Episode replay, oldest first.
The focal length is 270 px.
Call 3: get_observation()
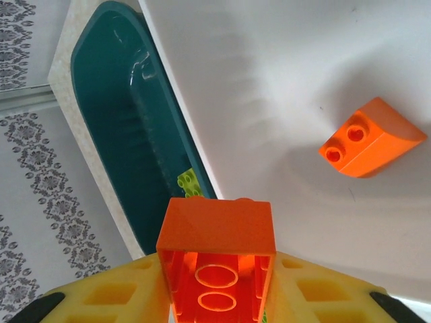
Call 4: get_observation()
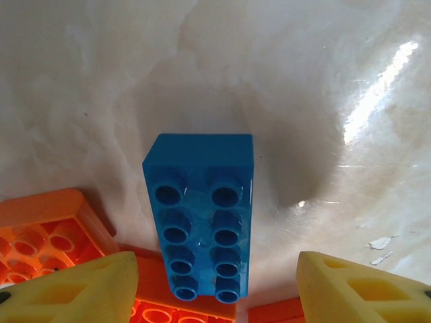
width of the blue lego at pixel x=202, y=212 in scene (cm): 3.1
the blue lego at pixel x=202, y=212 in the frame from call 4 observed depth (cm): 8.1
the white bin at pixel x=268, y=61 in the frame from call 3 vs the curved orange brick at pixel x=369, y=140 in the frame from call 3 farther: white bin
